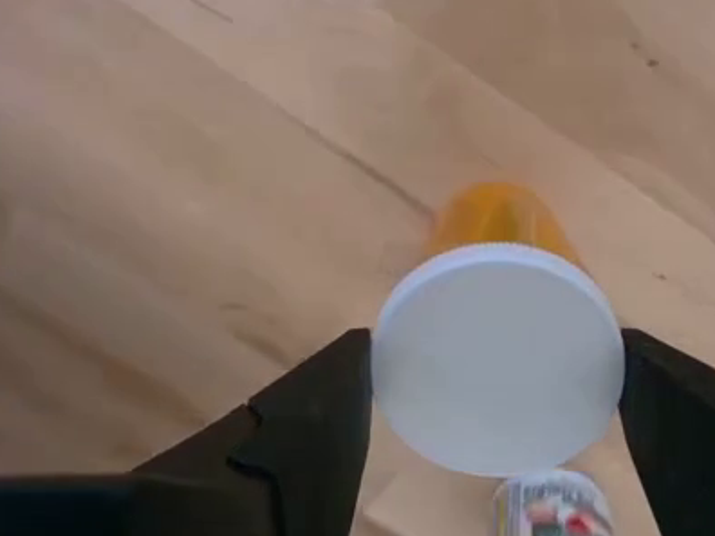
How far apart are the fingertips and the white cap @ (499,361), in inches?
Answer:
0.4
